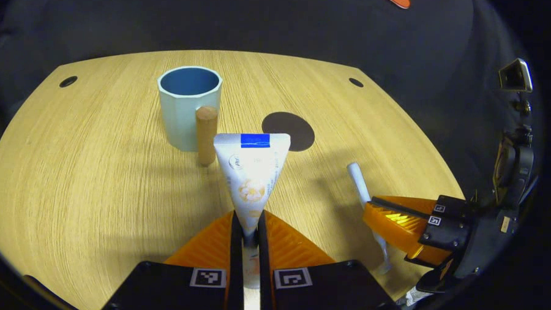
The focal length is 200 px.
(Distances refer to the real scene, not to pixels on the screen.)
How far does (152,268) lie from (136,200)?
17.0 cm

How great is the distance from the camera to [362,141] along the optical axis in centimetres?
37.0

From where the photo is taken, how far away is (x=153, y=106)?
276mm

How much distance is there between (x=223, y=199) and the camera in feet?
0.728

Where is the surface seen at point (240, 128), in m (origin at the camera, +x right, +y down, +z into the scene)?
(-0.055, -0.046, 0.299)

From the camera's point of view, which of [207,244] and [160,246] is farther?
[160,246]

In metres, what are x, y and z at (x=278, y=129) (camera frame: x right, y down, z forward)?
(0.005, -0.047, 0.319)

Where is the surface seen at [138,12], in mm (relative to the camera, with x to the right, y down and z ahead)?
(-337, -411, 274)

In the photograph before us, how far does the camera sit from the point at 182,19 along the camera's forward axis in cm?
34.7

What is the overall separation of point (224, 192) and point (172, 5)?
515 mm

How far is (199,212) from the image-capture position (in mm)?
204

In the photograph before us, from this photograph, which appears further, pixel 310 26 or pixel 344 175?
pixel 310 26

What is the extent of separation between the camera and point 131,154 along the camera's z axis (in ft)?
0.714

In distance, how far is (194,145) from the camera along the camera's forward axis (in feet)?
0.772

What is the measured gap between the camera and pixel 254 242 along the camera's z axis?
0.391ft

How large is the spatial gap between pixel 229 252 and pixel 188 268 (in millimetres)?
27

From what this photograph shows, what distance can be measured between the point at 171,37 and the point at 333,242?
621 mm

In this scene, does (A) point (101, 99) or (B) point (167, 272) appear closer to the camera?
(B) point (167, 272)

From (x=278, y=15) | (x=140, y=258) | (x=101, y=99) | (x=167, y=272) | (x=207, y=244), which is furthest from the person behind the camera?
(x=278, y=15)

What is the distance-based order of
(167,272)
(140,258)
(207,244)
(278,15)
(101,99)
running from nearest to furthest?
1. (167,272)
2. (207,244)
3. (140,258)
4. (101,99)
5. (278,15)

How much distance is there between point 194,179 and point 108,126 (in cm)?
18.8

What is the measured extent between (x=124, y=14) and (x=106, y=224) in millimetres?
554

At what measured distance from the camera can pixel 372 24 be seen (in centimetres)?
46.9
